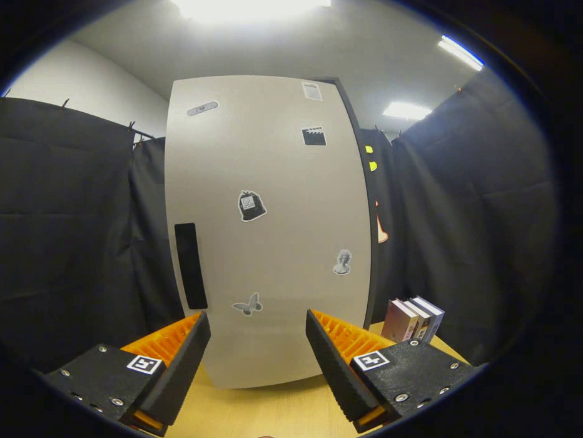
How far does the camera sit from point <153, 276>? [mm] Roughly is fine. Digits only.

783

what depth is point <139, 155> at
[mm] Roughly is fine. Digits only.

913

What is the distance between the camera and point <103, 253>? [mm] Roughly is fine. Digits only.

622

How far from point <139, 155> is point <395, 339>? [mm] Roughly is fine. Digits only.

1564

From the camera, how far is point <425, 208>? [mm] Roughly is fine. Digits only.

1015

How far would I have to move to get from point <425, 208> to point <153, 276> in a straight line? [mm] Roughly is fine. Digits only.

1509

